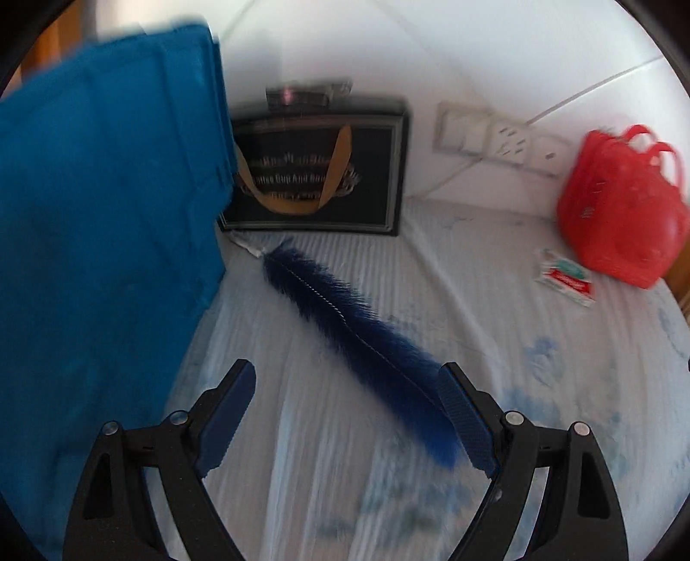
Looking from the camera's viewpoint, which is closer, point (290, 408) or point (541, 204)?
point (290, 408)

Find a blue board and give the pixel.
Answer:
(104, 207)

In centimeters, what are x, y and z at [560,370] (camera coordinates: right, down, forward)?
(21.6, 7.7, 18.7)

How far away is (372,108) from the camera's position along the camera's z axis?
20.3 cm

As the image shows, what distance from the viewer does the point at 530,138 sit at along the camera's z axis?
0.259 metres

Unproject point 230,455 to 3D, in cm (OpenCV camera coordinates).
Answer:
(-8.7, 12.7, 16.5)

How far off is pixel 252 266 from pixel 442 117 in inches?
11.97

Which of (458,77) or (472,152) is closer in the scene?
(458,77)

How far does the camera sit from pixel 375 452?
167 mm

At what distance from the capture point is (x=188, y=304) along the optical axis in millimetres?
216

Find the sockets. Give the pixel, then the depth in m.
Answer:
(496, 138), 0.277 m

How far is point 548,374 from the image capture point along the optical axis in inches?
7.37

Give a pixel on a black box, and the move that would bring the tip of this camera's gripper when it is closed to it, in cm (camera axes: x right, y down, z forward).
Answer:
(319, 173), offset (-2.2, -15.7, 12.4)

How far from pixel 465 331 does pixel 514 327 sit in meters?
0.058

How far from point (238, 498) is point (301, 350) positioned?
138mm

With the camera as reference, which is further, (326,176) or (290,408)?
(326,176)

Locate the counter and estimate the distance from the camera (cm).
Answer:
(496, 371), 19.7 cm

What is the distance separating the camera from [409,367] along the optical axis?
207 millimetres

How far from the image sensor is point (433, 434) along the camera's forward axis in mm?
171

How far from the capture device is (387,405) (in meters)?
0.189

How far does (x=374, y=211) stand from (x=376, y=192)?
2.3 cm
